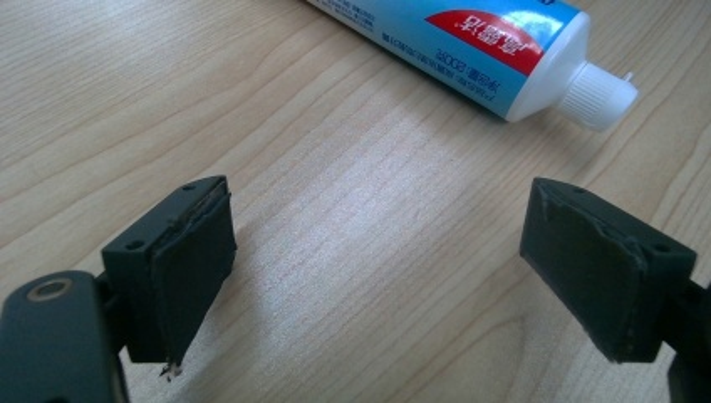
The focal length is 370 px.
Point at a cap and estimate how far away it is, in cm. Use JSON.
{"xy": [601, 94], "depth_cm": 10.9}
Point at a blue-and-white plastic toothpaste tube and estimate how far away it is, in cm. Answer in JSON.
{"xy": [502, 47], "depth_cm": 10.9}
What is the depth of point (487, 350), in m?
0.101
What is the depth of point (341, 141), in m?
0.126
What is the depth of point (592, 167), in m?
0.128
